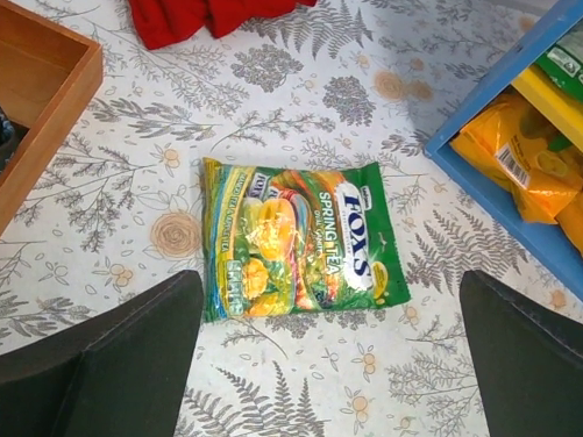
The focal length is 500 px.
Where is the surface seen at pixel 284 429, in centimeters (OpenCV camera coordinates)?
(-0.4, 15.6, 37.4)

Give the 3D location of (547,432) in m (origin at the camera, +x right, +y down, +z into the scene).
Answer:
(0.046, 0.039, 0.086)

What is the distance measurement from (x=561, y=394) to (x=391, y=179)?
1.388ft

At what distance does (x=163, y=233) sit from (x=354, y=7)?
0.354 meters

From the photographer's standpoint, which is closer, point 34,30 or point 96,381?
point 96,381

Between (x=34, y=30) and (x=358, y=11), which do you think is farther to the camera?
(x=358, y=11)

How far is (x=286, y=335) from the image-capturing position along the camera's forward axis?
1.318ft

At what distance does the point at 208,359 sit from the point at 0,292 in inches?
5.78

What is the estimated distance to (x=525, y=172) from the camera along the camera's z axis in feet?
1.540

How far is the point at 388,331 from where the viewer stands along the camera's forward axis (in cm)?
42.9

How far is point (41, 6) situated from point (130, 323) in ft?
1.450

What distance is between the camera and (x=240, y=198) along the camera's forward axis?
0.406m

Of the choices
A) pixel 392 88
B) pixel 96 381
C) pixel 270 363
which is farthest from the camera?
pixel 392 88

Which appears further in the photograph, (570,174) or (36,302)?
(570,174)

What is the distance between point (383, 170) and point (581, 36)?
0.212 meters

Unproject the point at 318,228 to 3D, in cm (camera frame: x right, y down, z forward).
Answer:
(2.3, 0.8, 41.6)

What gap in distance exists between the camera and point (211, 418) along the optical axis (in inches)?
14.26

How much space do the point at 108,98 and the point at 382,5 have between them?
344mm

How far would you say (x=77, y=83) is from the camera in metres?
0.384

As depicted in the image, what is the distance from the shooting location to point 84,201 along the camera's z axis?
1.296ft

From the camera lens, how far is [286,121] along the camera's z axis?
0.481 m

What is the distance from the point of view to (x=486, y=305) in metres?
0.122

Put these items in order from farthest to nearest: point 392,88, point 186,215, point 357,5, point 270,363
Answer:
point 357,5, point 392,88, point 186,215, point 270,363
